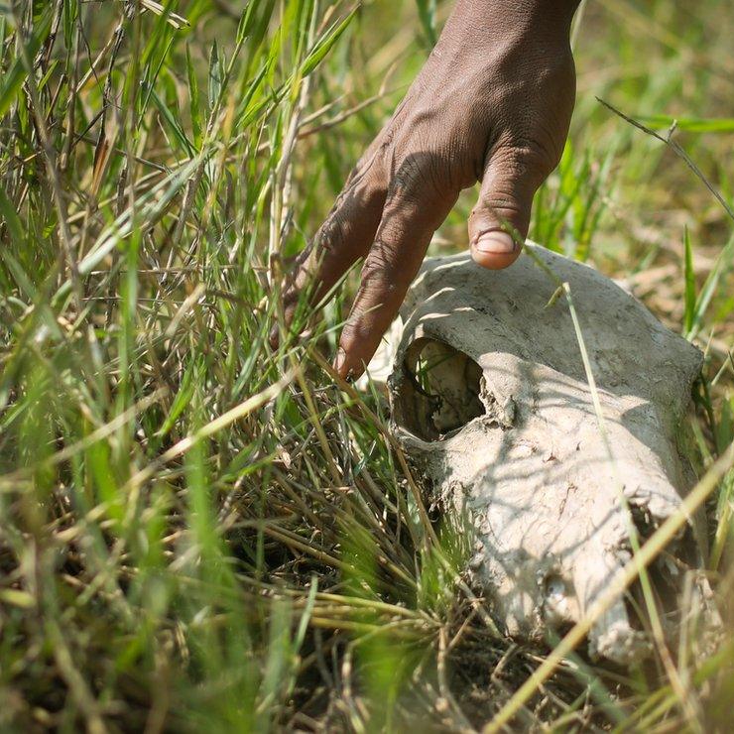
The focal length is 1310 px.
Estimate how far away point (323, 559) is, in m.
0.586
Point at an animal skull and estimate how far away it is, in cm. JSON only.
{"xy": [547, 435], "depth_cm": 59.2}
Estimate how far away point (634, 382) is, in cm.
62.4
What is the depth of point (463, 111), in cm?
63.2
